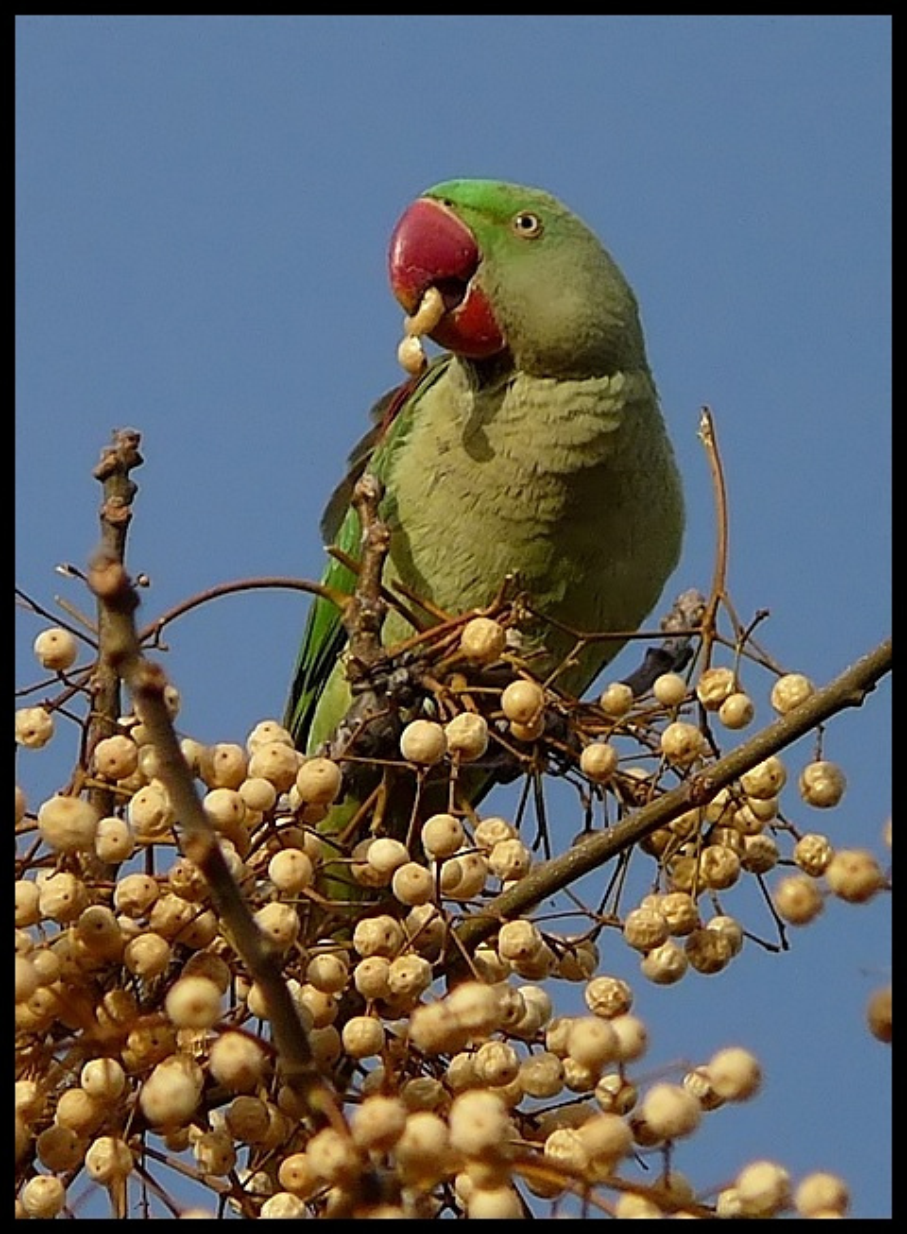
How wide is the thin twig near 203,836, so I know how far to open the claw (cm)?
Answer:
0.9 centimeters
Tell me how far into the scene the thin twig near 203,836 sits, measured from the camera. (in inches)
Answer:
33.4 inches
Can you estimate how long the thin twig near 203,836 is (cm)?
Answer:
19.0 centimeters
